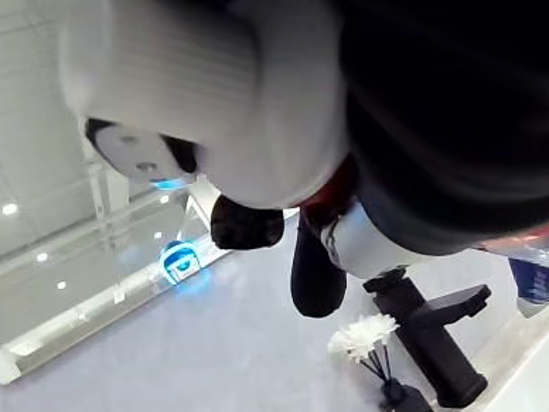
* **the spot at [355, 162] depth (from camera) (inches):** 3
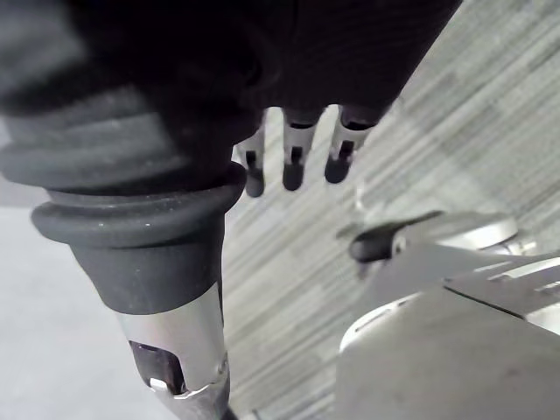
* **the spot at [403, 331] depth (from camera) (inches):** 5
